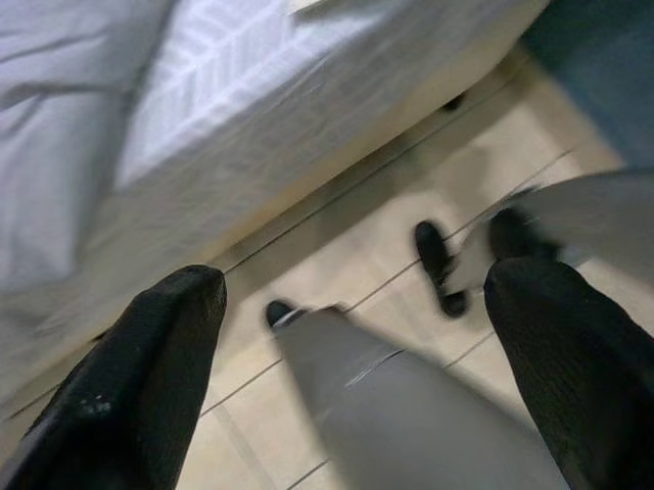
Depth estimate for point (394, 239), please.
75.7 cm
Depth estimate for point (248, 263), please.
73.1 cm
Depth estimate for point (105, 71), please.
29.3 cm
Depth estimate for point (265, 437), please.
69.1 cm
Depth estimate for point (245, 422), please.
68.8 cm
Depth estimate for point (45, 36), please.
26.5 cm
